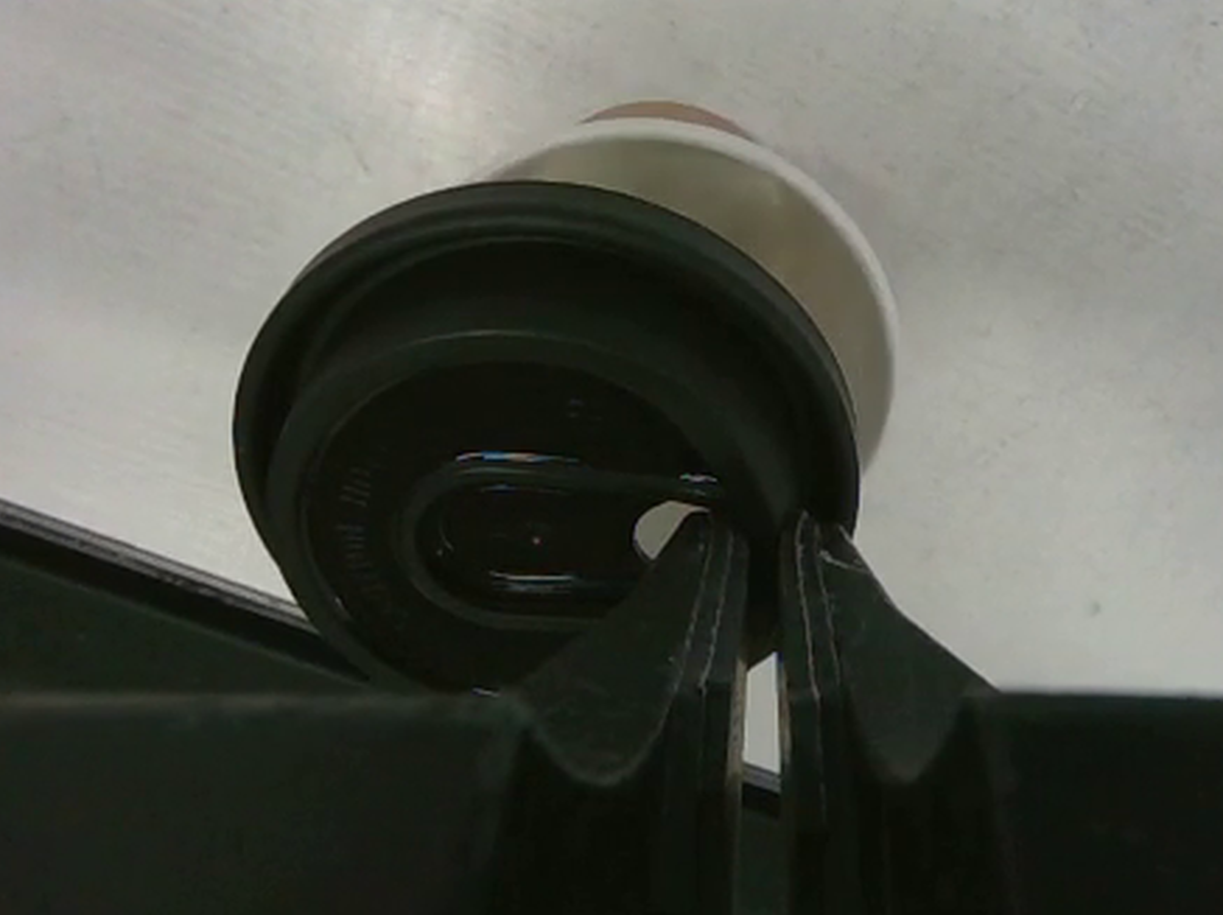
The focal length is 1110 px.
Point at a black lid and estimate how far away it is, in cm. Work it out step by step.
Location: (507, 367)
Edge pixels: (259, 530), (788, 294)
Apparent span = √((788 - 259)² + (530 - 294)²) = 579 px
Real span ≈ 7.7 cm
Distance from the camera = focal length · real span / apparent span = 1110 · 7.7 / 579 = 14.8 cm
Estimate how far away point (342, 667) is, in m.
0.319
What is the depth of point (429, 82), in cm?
25.6
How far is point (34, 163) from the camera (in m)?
0.259
